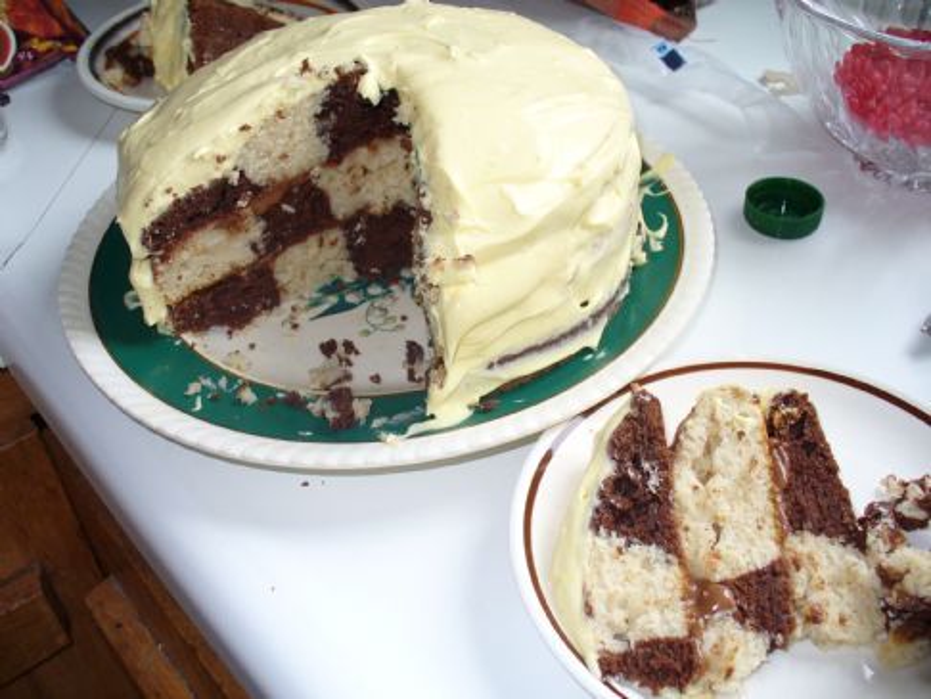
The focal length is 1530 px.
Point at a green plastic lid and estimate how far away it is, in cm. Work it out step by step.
Pixel: (784, 207)
Opposite edges: (744, 203), (822, 211)
Span in the image = sqrt((822 - 744)**2 + (211 - 203)**2) = 78 px
Real span ~ 3.8 cm
Distance from the camera = focal length * real span / span in the image = 1530 * 3.8 / 78 = 74.5 cm
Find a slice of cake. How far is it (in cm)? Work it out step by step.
Pixel: (730, 533)
Opposite edges: (719, 391), (738, 686)
Span in the image = sqrt((738 - 719)**2 + (686 - 391)**2) = 296 px
Real span ~ 10.9 cm
Distance from the camera = focal length * real span / span in the image = 1530 * 10.9 / 296 = 56.3 cm
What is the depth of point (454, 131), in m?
0.637
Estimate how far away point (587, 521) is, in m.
0.564
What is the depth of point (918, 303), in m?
0.693
